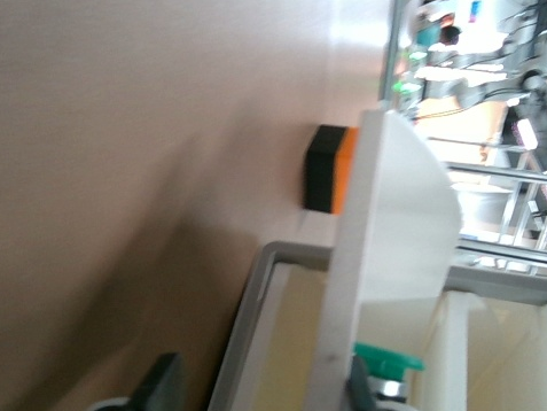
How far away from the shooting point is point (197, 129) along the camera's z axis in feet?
0.72

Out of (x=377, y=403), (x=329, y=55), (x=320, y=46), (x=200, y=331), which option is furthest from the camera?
(x=329, y=55)

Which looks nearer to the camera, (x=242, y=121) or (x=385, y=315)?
(x=242, y=121)

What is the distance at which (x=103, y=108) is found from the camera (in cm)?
14.9

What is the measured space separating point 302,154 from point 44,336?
345 millimetres

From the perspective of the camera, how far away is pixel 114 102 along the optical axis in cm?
15.3

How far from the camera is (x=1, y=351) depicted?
0.12m

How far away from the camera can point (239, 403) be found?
28.6 cm

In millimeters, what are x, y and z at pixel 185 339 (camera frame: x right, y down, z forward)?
(-48, 73, 242)

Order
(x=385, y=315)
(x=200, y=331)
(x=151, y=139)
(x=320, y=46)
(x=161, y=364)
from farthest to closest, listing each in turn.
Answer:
(x=320, y=46), (x=385, y=315), (x=200, y=331), (x=151, y=139), (x=161, y=364)

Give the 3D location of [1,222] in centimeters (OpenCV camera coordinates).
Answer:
(-7.0, 0.4, 11.6)

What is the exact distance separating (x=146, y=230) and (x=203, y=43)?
0.09m

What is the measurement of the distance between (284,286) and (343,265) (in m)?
0.19

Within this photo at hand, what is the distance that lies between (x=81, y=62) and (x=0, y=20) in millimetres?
29

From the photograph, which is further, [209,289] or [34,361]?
[209,289]

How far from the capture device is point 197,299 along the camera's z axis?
0.25 meters

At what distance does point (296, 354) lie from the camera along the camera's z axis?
0.33 meters

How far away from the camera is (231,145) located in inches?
10.46

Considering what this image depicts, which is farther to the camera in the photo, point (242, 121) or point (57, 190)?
point (242, 121)

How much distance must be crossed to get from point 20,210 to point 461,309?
290mm

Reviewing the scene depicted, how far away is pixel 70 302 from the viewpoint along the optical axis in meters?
0.15

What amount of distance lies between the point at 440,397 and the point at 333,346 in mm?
182

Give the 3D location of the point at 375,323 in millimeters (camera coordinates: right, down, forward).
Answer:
(71, 81, 302)
